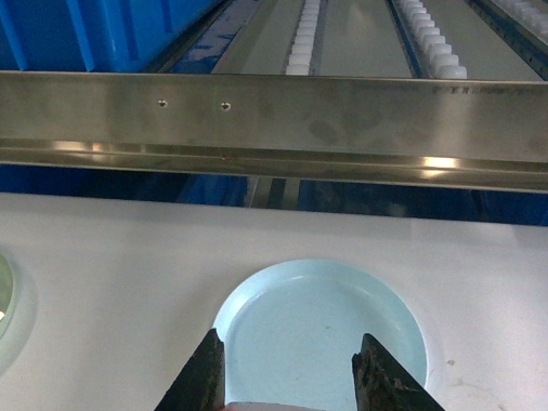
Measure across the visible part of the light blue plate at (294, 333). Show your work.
Real span ≈ 18.4 cm
Edge pixels: (213, 325), (423, 346)
Apparent span = √((423 − 213)² + (346 − 325)²) = 211 px
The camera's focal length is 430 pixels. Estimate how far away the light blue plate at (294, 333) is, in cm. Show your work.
Distance from the camera = focal length × real span / apparent span = 430 × 18.4 / 211 = 37.5 cm
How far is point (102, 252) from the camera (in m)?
0.48
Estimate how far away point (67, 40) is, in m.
0.36
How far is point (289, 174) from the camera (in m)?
0.41
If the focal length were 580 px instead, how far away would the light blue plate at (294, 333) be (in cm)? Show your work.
Distance from the camera = focal length × real span / apparent span = 580 × 18.4 / 211 = 50.6 cm
